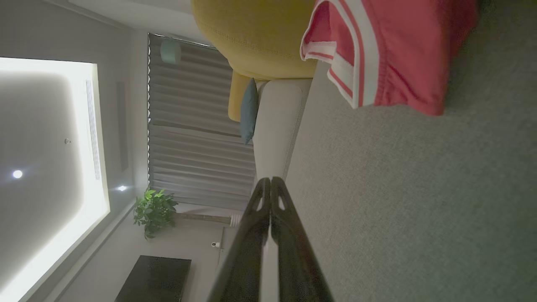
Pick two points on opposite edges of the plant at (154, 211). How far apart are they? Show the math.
Physical size ≈ 74.4 cm
Endpoints: (152, 238), (157, 193)
Size in pixels = √((157 − 152)² + (238 − 193)²) = 45 px
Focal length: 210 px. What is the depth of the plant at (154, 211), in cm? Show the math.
Distance = focal length × physical size / size in pixels = 210 × 74.4 / 45 = 347.2 cm
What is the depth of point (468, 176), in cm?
11.4
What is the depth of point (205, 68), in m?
3.456
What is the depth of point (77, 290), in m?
2.401
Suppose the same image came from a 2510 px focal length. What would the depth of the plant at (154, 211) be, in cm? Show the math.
Distance = focal length × physical size / size in pixels = 2510 × 74.4 / 45 = 4149.9 cm
